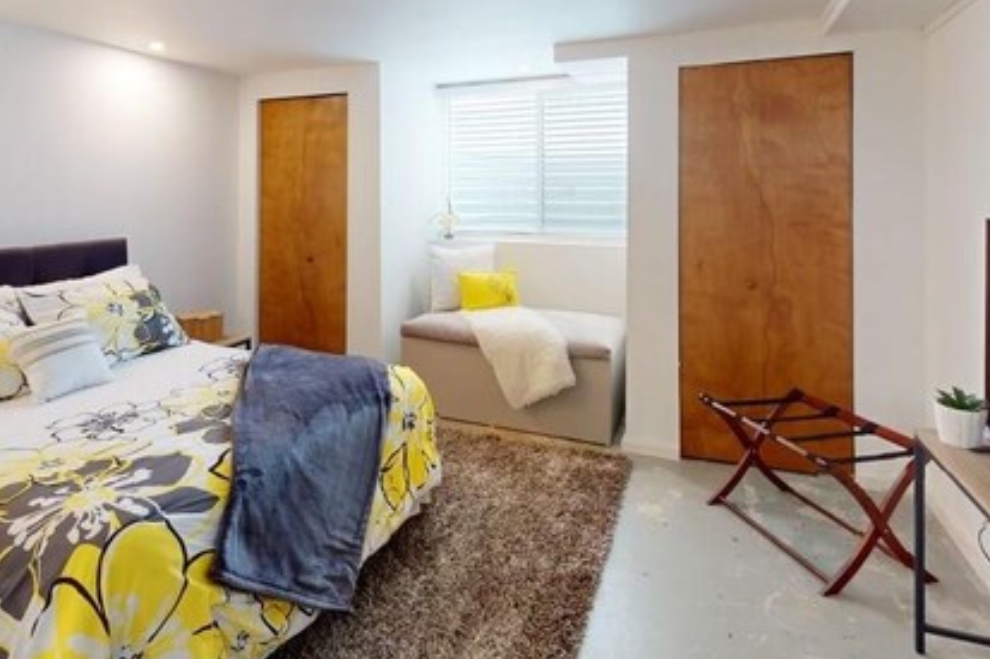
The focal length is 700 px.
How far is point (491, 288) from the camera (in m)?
4.809
